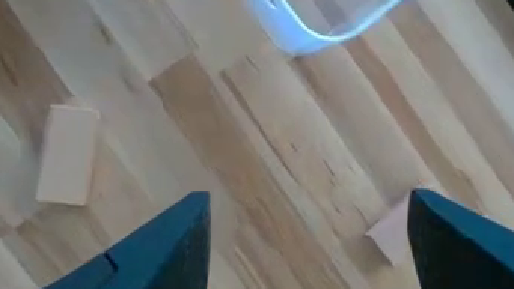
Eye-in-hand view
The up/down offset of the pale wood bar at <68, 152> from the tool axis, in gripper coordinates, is 7 centimetres down.
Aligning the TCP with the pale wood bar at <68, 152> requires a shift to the left.
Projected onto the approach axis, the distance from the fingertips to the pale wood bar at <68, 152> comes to 19 centimetres.
